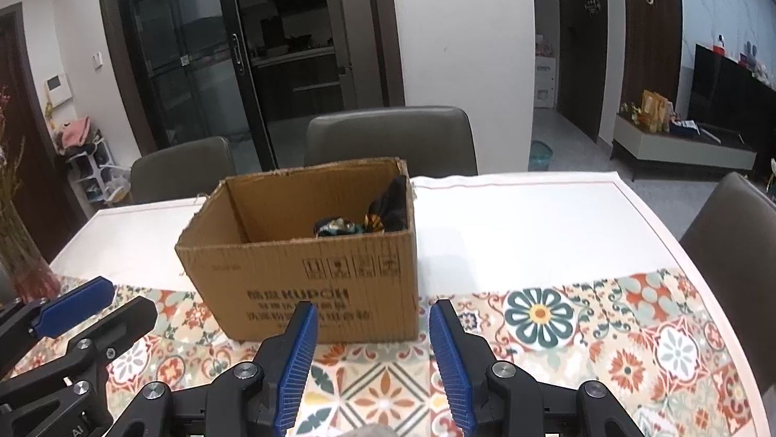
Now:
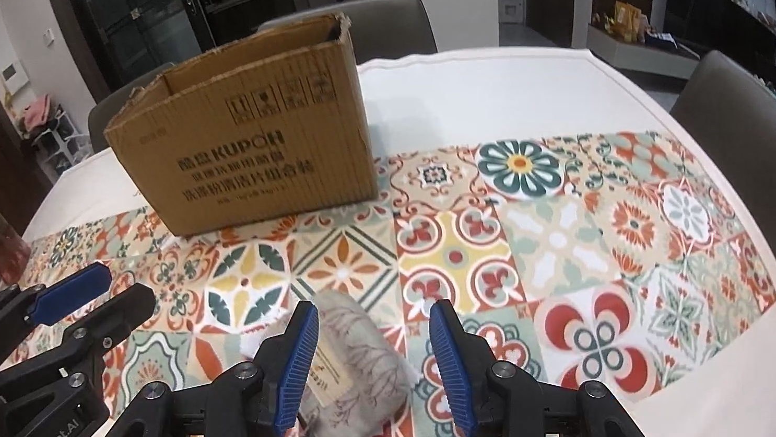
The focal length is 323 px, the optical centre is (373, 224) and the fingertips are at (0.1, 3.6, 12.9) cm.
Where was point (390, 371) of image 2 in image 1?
out of view
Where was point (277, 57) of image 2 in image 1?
[355, 236]
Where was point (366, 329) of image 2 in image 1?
out of view
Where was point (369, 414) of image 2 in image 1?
out of view
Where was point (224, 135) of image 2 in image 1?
[296, 283]
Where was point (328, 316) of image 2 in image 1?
out of view
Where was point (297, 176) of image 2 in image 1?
[354, 320]
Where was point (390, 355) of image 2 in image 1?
out of view
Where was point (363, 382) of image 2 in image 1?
out of view
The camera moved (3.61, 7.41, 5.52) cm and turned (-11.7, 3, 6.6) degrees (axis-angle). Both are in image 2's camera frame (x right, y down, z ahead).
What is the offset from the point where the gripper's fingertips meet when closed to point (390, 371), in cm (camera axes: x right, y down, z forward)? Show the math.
Same point in image 1: out of view, so can't triangulate
Depth by eye ≈ 16.6 cm
Right of the camera ≈ 1.0 cm
Down from the camera ≈ 8.2 cm
Offset = (right, down, depth) - fingertips = (1.0, 8.2, 16.6) - (0.1, 3.6, 12.9) = (0.9, 4.6, 3.7) cm
Between the fingers? no
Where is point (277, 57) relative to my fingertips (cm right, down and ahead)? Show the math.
Same point in image 1: (355, 236)
Lens distortion: too large to triangulate
Depth by eye ≈ 19.1 cm
Right of the camera ≈ -6.5 cm
Down from the camera ≈ -11.3 cm
Offset = (right, down, depth) - fingertips = (-6.5, -11.3, 19.1) - (0.1, 3.6, 12.9) = (-6.6, -14.9, 6.2) cm
Between the fingers? no
